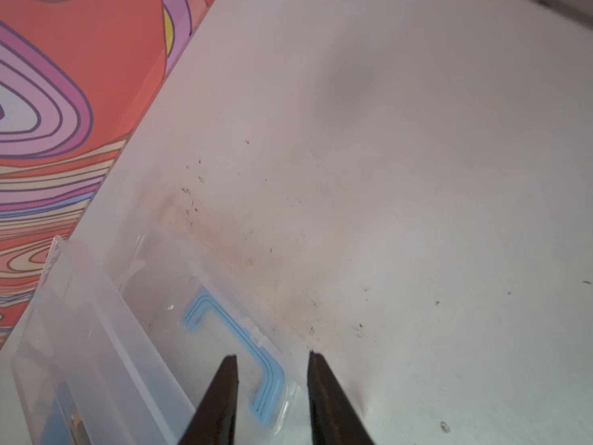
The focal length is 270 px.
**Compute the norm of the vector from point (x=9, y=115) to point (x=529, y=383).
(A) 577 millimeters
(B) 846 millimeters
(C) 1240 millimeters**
(A)

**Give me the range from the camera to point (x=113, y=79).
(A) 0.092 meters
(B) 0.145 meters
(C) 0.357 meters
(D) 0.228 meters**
(C)

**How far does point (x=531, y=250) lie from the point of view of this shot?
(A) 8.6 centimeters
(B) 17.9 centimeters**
(B)

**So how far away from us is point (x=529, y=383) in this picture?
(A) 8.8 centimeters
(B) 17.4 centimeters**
(B)

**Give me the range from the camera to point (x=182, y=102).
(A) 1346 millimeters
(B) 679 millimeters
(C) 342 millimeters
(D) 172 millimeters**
(C)

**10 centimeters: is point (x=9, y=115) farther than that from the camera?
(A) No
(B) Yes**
(B)

